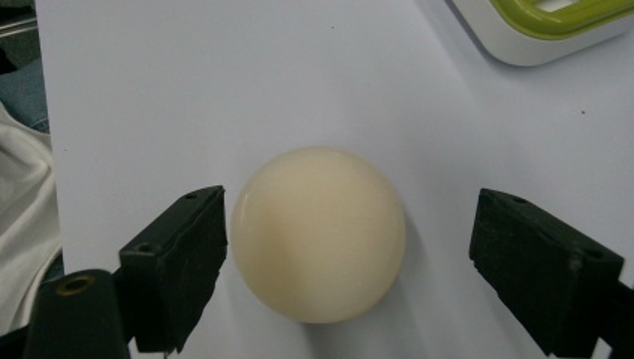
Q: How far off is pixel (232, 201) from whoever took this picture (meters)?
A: 0.155
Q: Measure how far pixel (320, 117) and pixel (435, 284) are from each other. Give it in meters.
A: 0.096
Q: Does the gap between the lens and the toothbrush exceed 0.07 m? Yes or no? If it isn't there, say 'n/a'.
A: n/a
